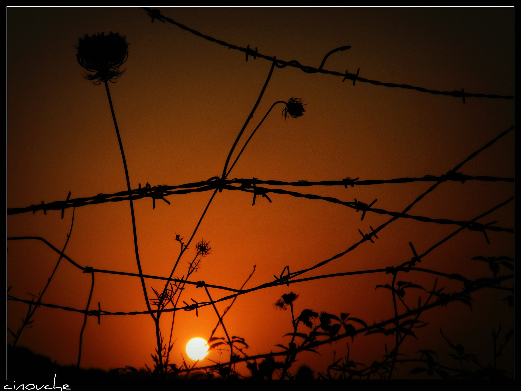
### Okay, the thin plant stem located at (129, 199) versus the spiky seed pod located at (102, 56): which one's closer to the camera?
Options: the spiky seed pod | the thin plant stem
the thin plant stem

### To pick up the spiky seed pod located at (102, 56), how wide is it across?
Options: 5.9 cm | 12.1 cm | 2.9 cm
5.9 cm

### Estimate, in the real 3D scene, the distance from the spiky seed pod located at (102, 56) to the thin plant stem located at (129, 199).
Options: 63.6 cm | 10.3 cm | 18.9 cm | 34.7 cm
18.9 cm

